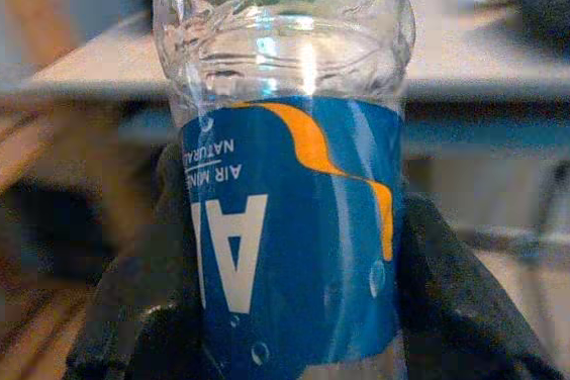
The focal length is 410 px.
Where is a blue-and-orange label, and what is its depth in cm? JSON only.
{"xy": [293, 178], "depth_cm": 5.7}
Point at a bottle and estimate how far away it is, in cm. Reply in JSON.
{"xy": [315, 236], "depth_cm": 5.7}
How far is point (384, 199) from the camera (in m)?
0.062
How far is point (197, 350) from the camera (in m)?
0.062
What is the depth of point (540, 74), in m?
0.259
